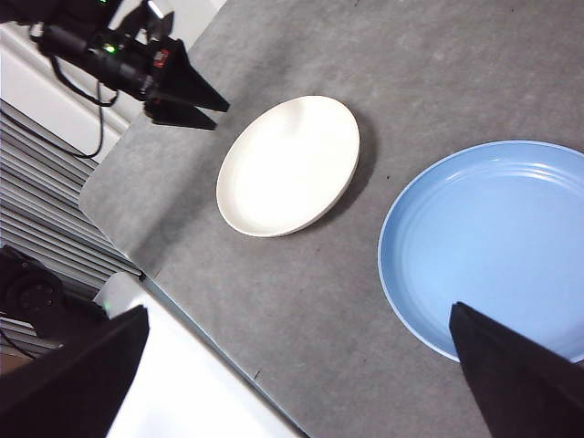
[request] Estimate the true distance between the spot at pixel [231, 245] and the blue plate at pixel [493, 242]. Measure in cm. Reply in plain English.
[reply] approx 30.0 cm
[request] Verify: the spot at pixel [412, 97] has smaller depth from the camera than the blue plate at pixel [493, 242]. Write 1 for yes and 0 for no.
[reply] 0
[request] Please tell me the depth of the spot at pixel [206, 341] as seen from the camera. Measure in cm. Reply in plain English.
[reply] The depth is 47.6 cm.
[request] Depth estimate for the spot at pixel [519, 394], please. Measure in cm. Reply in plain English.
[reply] 9.0 cm or so.
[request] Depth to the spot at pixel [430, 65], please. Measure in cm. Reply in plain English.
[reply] The spot at pixel [430, 65] sits about 48.6 cm away.
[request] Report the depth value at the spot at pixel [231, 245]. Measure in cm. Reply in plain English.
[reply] Close to 51.7 cm.
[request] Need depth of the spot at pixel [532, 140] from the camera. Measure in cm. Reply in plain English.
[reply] Its depth is about 38.3 cm.
